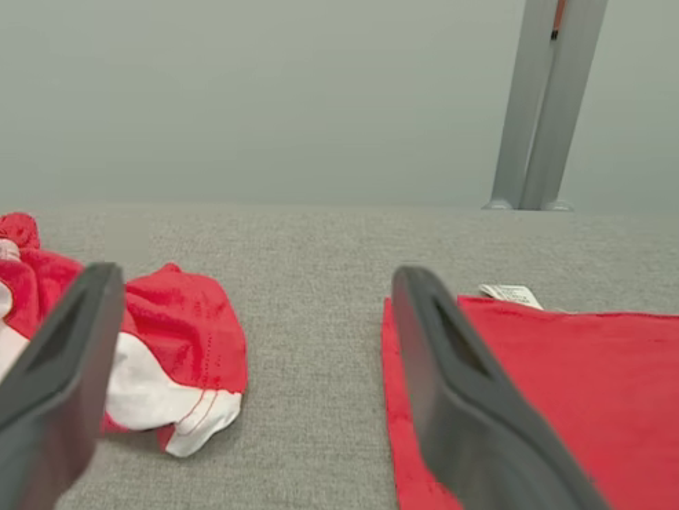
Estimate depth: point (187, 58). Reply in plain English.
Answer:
Depth: 699 millimeters.
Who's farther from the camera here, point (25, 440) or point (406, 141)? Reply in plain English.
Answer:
Probably point (406, 141).
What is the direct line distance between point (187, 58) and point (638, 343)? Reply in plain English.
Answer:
The distance is about 532 millimeters.
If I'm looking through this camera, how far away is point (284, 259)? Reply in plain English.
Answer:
Depth: 389 millimeters.
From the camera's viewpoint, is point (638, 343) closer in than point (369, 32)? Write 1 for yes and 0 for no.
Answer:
1
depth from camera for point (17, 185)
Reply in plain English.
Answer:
The depth is 755 millimeters.
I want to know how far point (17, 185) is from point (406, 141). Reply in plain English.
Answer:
The distance is about 455 millimeters.
